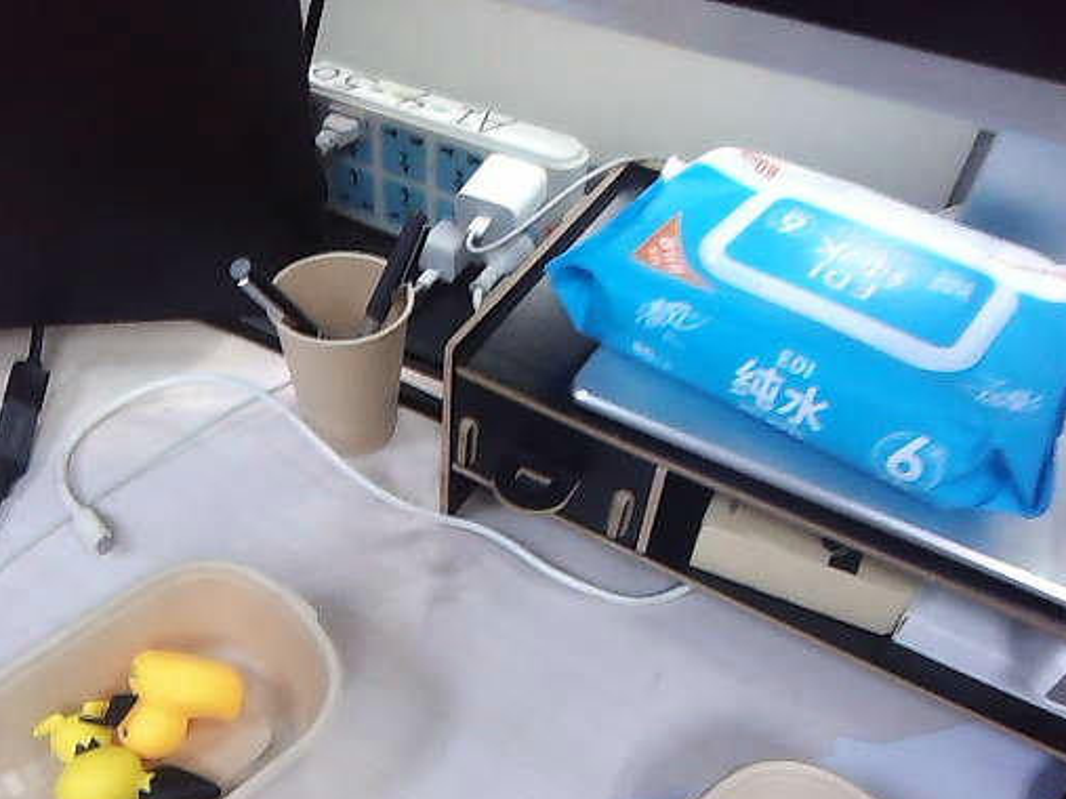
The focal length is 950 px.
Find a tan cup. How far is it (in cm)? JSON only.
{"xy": [345, 377], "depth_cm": 49.1}
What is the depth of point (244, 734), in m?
0.43
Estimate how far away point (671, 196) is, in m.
0.43
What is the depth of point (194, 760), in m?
0.42
